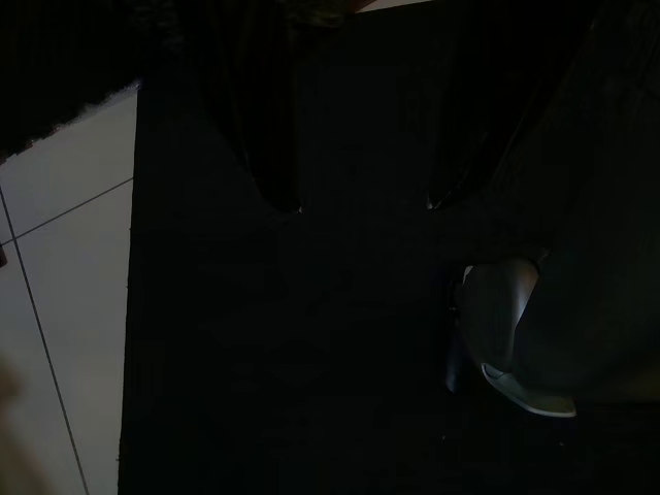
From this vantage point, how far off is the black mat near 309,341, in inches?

24.0 inches

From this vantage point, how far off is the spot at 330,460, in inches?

22.0 inches

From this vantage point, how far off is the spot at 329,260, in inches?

25.2 inches

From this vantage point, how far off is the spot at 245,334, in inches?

24.5 inches

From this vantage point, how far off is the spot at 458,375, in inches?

22.6 inches

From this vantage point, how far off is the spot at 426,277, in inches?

24.4 inches

